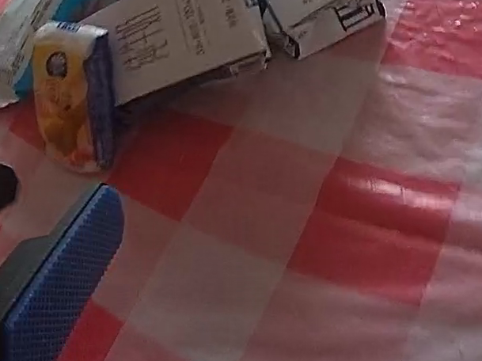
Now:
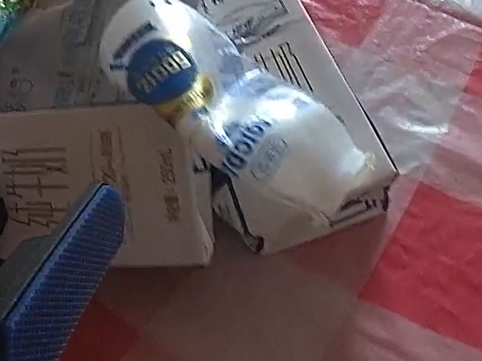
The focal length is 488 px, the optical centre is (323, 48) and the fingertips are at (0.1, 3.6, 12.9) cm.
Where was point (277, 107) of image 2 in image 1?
out of view
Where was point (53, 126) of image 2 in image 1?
out of view
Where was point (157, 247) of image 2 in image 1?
[226, 48]
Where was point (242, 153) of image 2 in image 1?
out of view
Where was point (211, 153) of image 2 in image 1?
out of view
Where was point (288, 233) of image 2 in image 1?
[318, 40]
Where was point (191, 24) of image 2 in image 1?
out of view
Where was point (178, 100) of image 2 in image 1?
out of view
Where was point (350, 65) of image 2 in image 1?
out of view
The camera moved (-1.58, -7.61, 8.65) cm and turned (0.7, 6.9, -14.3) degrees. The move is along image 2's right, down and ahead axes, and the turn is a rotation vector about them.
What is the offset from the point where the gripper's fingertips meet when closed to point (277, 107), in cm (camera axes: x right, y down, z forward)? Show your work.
Match in image 1: out of view, so can't triangulate
Depth ~ 14.2 cm
Right of the camera = (x - centre x) * depth / focal length = (277 - 323) * 14.2 / 488 = -1.3 cm
Down from the camera = (y - centre y) * depth / focal length = (107 - 48) * 14.2 / 488 = 1.7 cm
From the fingertips = (right, down, depth) - fingertips = (-1.3, 1.7, 14.2) - (0.1, 3.6, 12.9) = (-1.4, -1.9, 1.3) cm
Would the fingertips close on that exact spot? no
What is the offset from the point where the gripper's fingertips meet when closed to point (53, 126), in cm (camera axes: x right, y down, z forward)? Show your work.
Match in image 1: out of view, so can't triangulate
Depth ~ 14.0 cm
Right of the camera ~ -8.8 cm
Down from the camera ~ 2.5 cm
From the fingertips = (right, down, depth) - fingertips = (-8.8, 2.5, 14.0) - (0.1, 3.6, 12.9) = (-8.9, -1.1, 1.1) cm
Would the fingertips close on that exact spot? no
